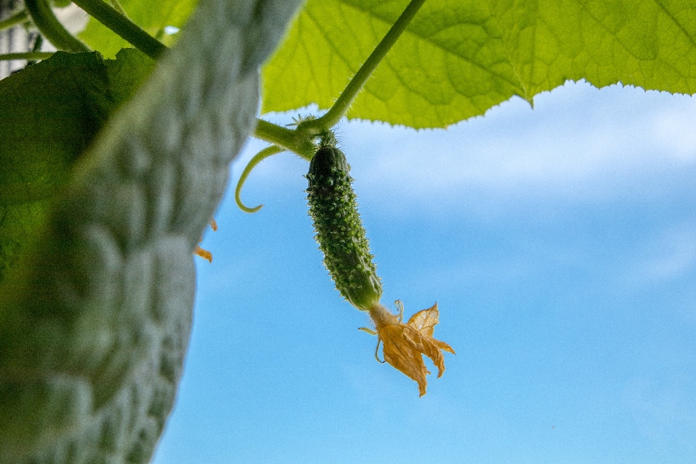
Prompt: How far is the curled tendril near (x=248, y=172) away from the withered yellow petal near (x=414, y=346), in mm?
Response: 81 mm

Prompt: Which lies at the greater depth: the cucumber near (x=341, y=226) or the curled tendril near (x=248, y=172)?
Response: the curled tendril

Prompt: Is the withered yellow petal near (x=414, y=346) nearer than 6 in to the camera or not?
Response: nope

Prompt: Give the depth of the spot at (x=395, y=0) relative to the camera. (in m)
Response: 0.365 m

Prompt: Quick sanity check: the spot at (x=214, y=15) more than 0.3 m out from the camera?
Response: nope

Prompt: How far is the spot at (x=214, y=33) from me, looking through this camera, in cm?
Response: 15.8 cm

